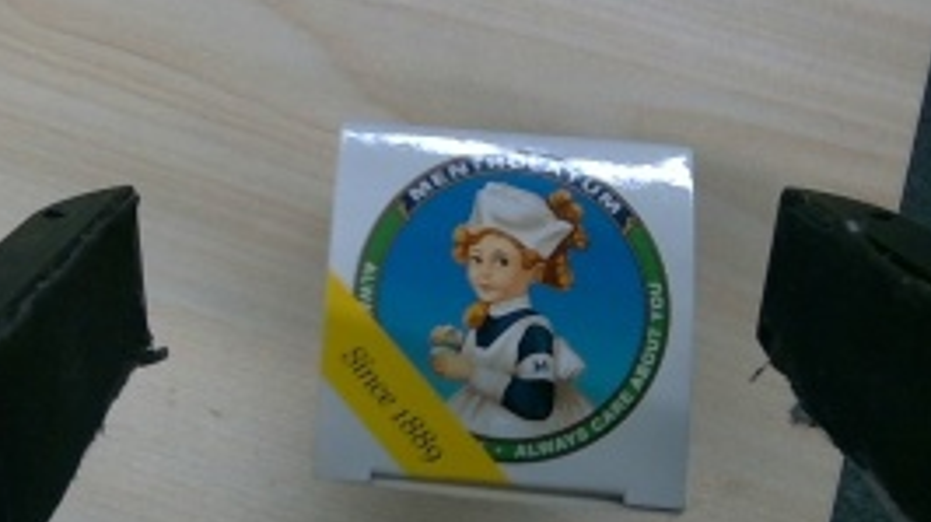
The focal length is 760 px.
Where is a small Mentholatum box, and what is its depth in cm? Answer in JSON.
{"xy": [512, 299], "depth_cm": 9.4}
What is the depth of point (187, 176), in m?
0.162
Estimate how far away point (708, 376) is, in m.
0.154
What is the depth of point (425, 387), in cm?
9.3
